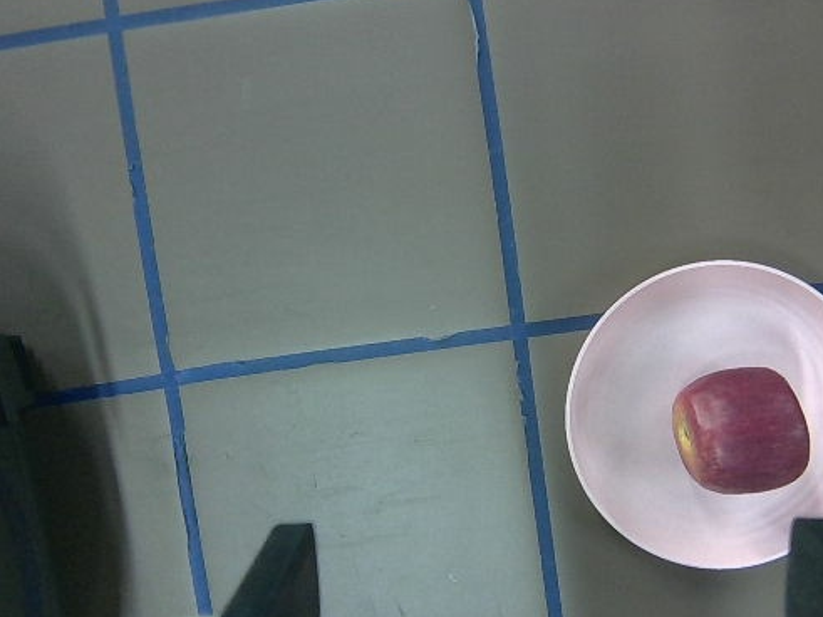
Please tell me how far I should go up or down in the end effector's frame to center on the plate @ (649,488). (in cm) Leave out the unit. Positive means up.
-12.5

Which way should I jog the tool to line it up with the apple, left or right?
right

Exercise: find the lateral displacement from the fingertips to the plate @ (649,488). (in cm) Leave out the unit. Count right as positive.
8.3

